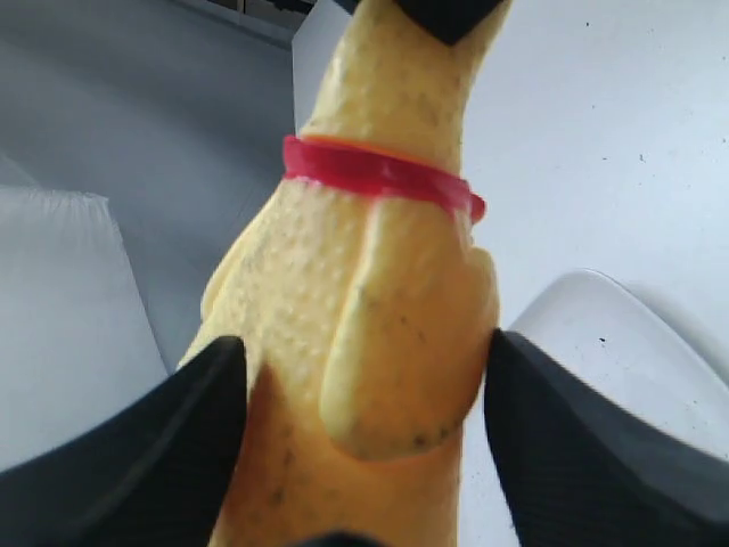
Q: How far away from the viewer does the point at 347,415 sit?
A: 9.8 cm
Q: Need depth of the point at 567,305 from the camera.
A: 33.5 cm
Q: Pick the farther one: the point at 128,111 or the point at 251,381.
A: the point at 128,111
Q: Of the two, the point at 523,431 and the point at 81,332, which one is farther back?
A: the point at 81,332
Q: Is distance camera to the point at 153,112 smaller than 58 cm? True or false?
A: false
